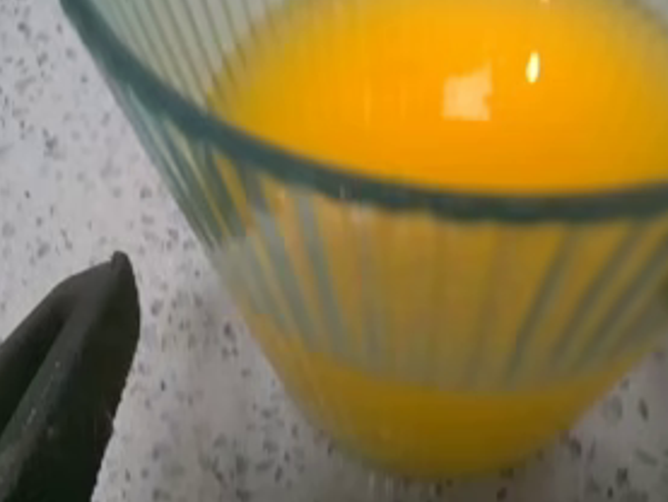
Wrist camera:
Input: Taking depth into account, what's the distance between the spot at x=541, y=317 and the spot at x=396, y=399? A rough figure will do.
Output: 3 cm
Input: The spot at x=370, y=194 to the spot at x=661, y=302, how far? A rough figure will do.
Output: 3 cm
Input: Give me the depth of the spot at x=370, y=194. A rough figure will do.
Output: 6 cm
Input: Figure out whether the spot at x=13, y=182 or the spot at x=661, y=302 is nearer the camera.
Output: the spot at x=661, y=302
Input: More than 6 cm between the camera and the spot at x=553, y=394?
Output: yes
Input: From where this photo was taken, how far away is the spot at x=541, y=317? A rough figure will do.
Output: 7 cm
